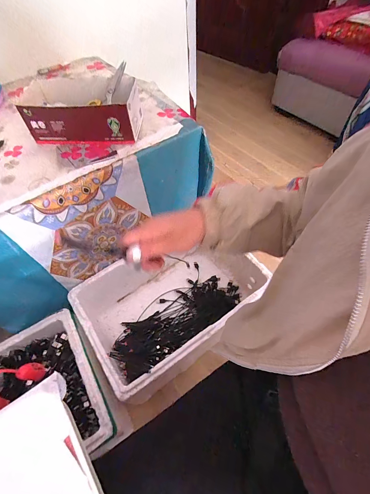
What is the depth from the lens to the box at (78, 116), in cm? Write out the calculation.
Edge pixels: (29, 132), (141, 108)
True size parallel to the image plane ≈ 27.8 cm
Size in the image = √((141 - 29)² + (132 - 108)²) = 115 px
Focal length ≈ 260 px
Distance from the camera = focal length · true size / size in the image = 260 · 27.8 / 115 = 62.9 cm
